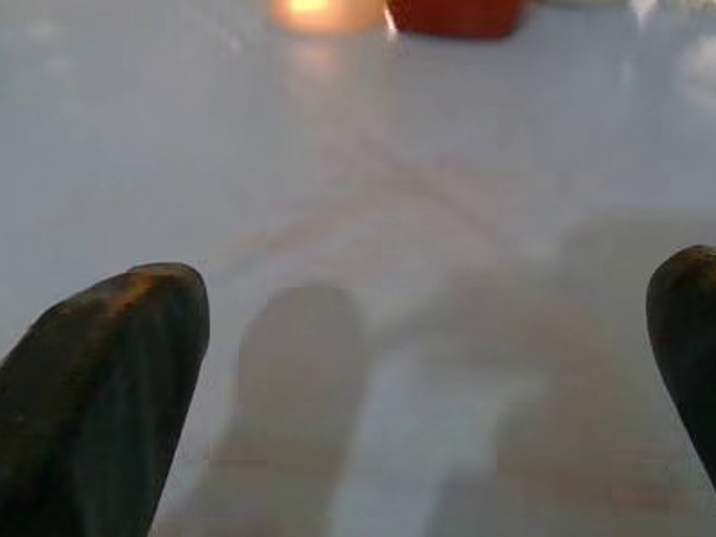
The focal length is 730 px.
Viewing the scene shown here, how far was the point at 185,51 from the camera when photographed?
27.4 cm

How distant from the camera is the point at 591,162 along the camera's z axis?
19.1 cm

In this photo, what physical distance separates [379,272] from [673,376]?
80 mm

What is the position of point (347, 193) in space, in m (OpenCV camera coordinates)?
(-0.003, -0.019, 0.188)

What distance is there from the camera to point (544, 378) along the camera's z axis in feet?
0.448

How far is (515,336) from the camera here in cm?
14.5

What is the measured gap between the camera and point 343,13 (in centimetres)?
28.5

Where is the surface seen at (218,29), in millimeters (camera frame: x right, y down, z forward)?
(-55, -94, 289)

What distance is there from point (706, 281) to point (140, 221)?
0.450ft

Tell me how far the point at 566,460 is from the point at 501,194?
7.9 cm

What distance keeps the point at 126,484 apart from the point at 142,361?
0.51 inches

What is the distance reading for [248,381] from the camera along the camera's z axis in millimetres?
141

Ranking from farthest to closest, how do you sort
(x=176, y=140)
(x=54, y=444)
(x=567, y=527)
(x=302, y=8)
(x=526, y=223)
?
(x=302, y=8), (x=176, y=140), (x=526, y=223), (x=567, y=527), (x=54, y=444)

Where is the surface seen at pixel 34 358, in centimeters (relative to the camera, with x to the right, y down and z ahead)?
(-3.1, 0.8, 7.1)

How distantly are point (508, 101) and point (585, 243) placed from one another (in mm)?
73

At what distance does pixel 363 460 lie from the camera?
0.127 m

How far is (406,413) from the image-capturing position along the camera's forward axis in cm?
13.3

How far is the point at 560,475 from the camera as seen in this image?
0.395ft

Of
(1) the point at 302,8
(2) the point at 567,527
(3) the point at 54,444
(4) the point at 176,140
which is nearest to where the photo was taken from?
(3) the point at 54,444

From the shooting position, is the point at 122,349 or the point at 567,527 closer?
the point at 122,349

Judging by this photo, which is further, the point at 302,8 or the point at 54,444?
the point at 302,8

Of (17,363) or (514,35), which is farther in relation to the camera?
(514,35)

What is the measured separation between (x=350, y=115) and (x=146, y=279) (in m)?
0.143
